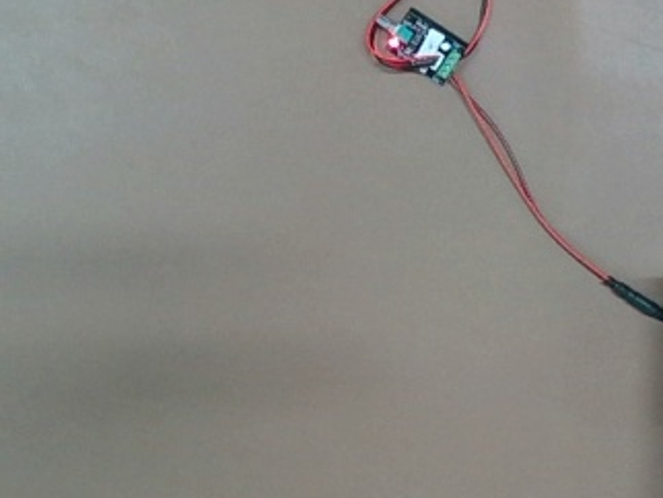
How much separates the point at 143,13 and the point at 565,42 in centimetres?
30.2

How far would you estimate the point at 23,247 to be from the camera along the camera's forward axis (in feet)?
2.06

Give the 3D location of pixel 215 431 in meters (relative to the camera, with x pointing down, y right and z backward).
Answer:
(0.138, -0.086, -0.632)

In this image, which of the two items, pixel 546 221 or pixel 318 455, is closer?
pixel 546 221

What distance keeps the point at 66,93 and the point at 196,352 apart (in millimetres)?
210

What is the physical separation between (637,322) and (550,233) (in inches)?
3.76

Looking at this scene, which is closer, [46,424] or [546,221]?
[546,221]

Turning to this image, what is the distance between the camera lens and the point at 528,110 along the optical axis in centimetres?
56.5

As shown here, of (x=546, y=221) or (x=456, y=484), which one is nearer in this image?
(x=546, y=221)

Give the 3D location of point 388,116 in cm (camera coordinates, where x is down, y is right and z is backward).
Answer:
(-9.6, 4.2, -57.9)

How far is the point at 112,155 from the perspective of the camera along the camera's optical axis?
611mm

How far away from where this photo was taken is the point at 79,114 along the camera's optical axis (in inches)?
23.98

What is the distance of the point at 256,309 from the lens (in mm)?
614

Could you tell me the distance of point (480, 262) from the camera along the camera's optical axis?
586 millimetres

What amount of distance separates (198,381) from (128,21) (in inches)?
10.54

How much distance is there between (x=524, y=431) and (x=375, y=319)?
143 mm

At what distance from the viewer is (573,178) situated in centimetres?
56.8

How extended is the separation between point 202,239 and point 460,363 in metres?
0.21

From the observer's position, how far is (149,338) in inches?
24.71

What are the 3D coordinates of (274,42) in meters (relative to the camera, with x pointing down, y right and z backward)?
(-0.148, -0.039, -0.582)

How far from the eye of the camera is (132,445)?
2.106ft
